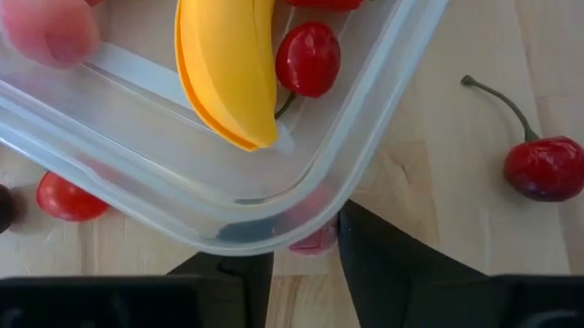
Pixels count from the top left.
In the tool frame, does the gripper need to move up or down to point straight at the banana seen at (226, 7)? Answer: In the tool frame, pointing straight at the banana seen at (226, 7) requires the gripper to move up.
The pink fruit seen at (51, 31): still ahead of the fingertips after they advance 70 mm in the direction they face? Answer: no
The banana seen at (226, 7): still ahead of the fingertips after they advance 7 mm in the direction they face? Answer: yes
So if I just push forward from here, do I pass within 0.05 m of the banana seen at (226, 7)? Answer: no
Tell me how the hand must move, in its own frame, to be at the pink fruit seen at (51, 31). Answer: The gripper should go 3.8 in to the left, 2.4 in up and 1.3 in forward.
